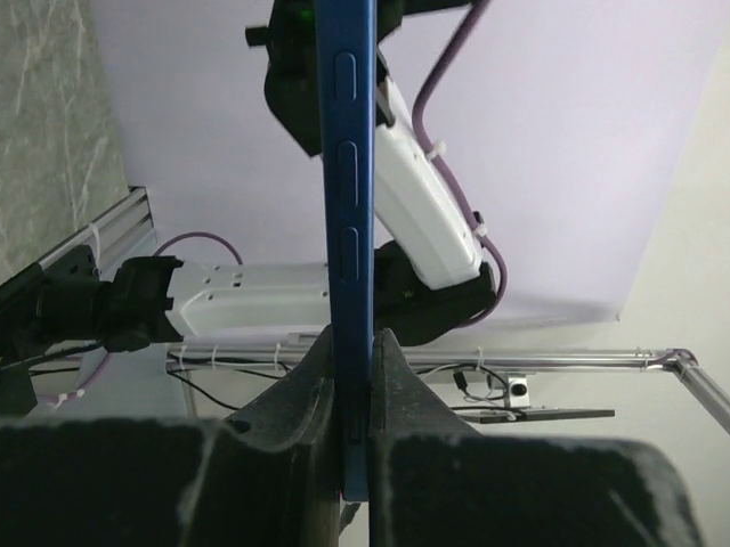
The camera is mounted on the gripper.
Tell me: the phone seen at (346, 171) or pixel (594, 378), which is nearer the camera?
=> That would be the phone seen at (346, 171).
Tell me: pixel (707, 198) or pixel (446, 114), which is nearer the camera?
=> That would be pixel (446, 114).
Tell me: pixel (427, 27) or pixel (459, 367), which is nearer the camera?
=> That would be pixel (427, 27).
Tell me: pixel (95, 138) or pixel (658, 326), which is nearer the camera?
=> That would be pixel (95, 138).
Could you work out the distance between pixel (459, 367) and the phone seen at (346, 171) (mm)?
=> Around 803 millimetres, point to point.
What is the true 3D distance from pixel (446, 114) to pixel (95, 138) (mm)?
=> Roughly 476 millimetres in a straight line.
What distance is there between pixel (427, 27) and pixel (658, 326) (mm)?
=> It comes to 774 millimetres.
